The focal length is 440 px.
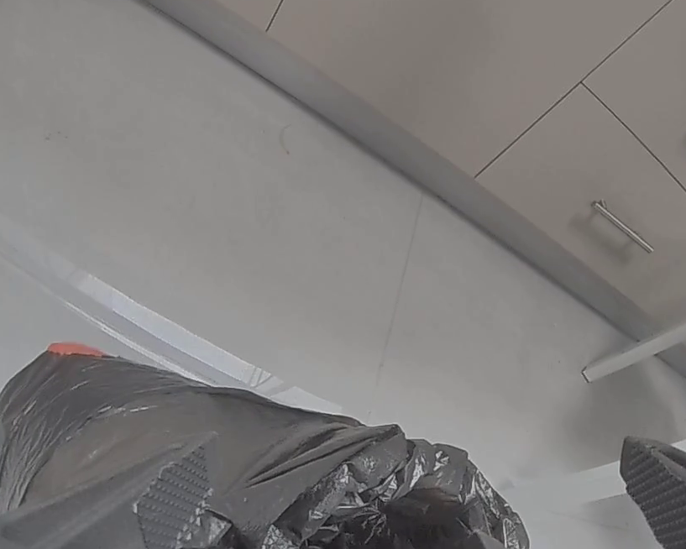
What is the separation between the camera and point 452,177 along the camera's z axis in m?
0.748

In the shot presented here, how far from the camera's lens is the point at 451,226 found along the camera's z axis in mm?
696

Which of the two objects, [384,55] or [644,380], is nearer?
[384,55]

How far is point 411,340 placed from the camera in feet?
1.862

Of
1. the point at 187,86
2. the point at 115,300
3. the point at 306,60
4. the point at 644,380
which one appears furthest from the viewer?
the point at 644,380

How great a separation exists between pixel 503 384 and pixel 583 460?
22.8cm

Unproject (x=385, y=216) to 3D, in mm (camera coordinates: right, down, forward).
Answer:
(62, -84, 629)

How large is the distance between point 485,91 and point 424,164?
0.583 ft

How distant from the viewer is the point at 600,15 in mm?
432

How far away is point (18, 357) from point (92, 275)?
0.103 metres

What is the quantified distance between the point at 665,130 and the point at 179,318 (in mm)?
715

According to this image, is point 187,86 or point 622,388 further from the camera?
point 622,388

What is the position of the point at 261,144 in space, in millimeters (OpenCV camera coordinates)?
(-111, -170, 560)

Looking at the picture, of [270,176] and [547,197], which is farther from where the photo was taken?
[547,197]

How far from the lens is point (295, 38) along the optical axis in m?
0.599

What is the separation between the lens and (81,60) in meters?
0.459

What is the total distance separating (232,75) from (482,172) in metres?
0.445

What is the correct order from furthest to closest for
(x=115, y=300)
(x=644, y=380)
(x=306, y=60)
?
(x=644, y=380) → (x=306, y=60) → (x=115, y=300)

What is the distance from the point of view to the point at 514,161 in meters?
0.676

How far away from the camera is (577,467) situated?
632 millimetres

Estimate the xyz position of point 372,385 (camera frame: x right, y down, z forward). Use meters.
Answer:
(0.033, 0.133, 0.513)

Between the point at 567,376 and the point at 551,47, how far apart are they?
55.6 cm

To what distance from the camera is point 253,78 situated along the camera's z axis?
0.593m
